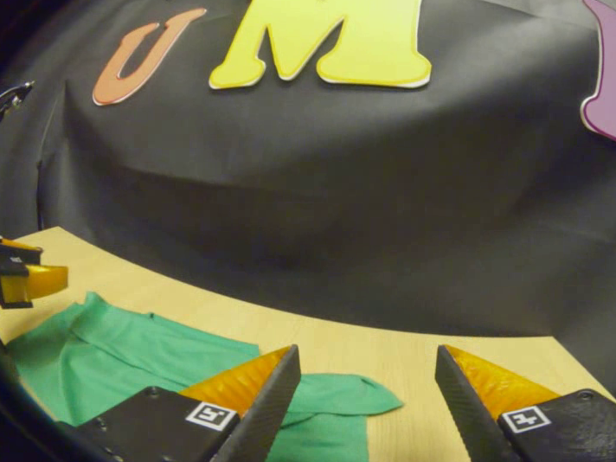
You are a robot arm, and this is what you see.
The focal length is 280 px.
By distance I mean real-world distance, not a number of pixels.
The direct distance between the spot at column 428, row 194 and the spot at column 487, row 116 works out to 136mm.
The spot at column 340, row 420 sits 195mm from the camera.
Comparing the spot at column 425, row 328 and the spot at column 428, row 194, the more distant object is the spot at column 425, row 328.
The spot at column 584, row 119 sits 188mm from the camera.
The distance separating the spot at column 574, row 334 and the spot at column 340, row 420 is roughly 400mm.
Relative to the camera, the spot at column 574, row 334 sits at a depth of 254mm.
